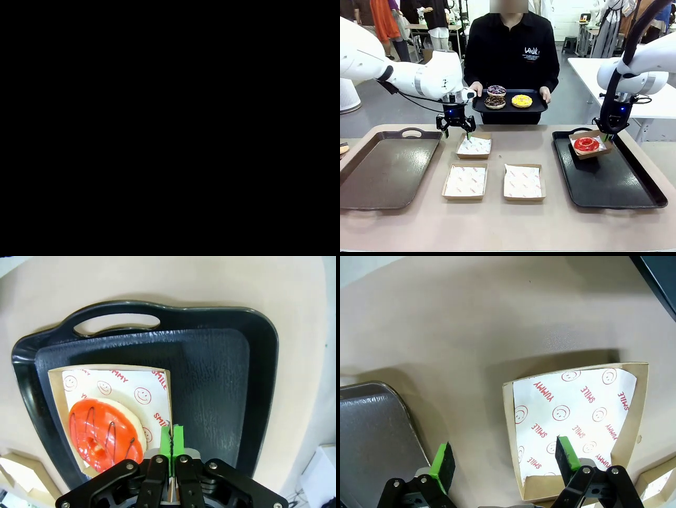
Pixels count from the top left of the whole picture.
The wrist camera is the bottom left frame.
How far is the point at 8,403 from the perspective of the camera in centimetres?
24.2

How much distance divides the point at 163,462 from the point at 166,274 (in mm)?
155

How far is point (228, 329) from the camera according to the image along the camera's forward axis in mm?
164

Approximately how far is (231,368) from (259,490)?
0.127 meters

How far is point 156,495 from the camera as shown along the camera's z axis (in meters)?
0.075

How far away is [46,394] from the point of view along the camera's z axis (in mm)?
216

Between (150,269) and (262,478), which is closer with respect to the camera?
(150,269)

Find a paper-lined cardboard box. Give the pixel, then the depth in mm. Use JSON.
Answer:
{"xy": [120, 382], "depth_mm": 166}

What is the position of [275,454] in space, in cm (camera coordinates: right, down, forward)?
(15.0, 9.5, 22.6)

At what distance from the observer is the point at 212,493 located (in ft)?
0.302

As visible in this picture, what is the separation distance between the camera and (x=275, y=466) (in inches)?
9.31

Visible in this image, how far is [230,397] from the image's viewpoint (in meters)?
0.192

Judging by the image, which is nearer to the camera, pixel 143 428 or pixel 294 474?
pixel 143 428

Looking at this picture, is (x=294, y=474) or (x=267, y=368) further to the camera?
(x=294, y=474)

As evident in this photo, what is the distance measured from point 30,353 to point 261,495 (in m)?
0.257

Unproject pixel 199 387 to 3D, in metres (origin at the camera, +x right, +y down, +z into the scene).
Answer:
(0.032, 0.000, 0.191)

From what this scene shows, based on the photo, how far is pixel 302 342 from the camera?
164mm

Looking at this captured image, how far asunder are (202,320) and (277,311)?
7.9cm

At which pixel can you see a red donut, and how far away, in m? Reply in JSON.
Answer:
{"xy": [105, 434], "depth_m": 0.163}
